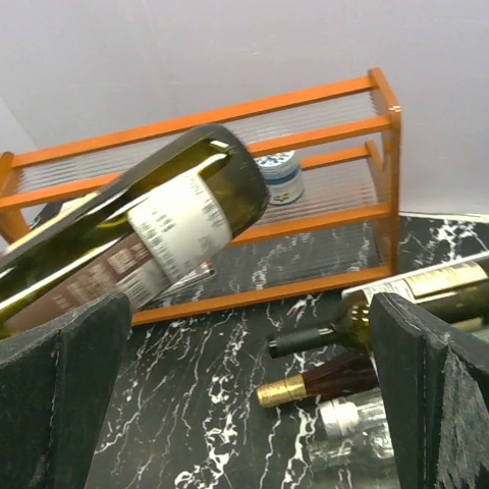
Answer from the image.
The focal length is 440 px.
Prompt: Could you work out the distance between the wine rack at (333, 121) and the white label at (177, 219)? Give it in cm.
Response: 31.0

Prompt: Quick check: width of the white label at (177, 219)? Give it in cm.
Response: 4.4

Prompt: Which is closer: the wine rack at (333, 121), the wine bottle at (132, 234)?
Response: wine bottle

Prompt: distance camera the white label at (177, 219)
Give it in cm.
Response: 23.8

